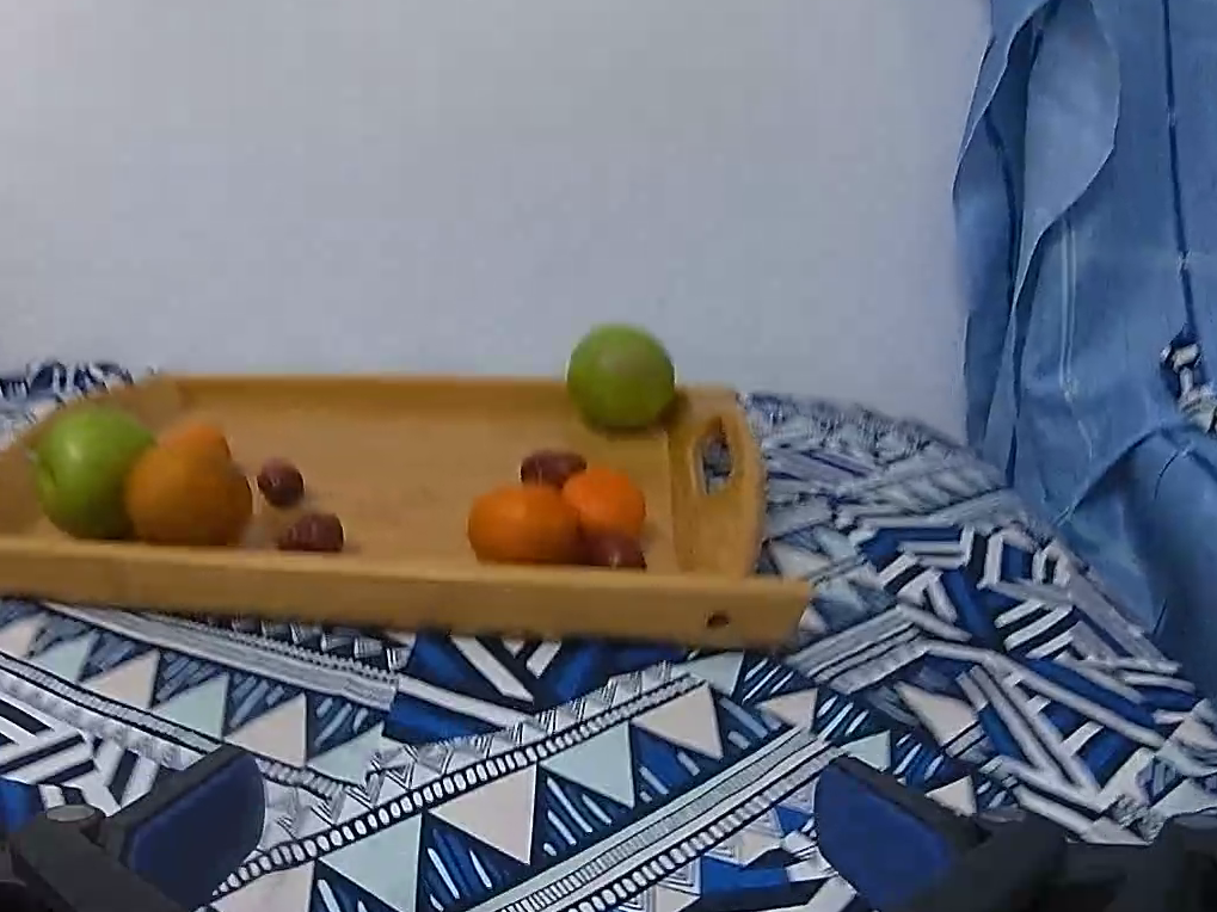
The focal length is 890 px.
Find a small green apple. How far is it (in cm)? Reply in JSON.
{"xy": [84, 451], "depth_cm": 33.3}
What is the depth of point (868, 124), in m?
0.60
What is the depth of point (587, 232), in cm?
65.7
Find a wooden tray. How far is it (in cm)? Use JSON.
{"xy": [395, 451], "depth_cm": 46.1}
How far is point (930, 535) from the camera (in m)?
0.42
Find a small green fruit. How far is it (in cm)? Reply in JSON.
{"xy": [621, 376], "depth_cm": 46.6}
